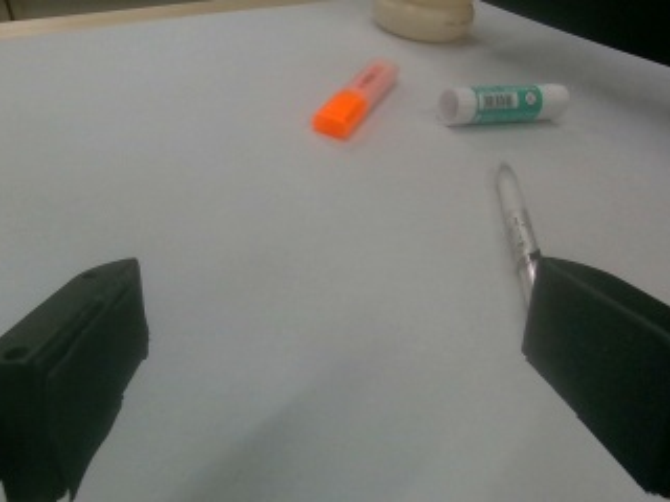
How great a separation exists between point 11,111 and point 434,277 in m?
0.26

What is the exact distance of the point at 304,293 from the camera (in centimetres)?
19.3

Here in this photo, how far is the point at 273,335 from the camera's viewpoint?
0.573ft

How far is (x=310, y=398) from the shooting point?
15.9 cm

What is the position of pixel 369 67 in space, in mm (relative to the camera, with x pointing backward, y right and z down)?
(-347, 25, -138)

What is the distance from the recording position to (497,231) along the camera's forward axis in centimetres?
24.8

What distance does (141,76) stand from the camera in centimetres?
31.2

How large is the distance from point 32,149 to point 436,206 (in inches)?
8.76

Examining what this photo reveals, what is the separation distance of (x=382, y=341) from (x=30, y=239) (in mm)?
157

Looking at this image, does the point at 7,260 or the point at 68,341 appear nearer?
the point at 68,341

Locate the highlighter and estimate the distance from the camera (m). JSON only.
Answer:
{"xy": [354, 99], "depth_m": 0.306}

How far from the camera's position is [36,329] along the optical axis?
6.3cm

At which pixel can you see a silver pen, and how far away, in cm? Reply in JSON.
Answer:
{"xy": [518, 226], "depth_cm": 24.3}

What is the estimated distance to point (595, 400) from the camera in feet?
0.26

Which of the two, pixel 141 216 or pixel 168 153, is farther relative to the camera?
pixel 168 153

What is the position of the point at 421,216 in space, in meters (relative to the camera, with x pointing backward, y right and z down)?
(-0.247, 0.045, -0.018)

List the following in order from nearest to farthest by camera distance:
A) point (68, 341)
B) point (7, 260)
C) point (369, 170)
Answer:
point (68, 341), point (7, 260), point (369, 170)

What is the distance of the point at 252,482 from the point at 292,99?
0.26 metres

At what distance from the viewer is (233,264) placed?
0.647ft
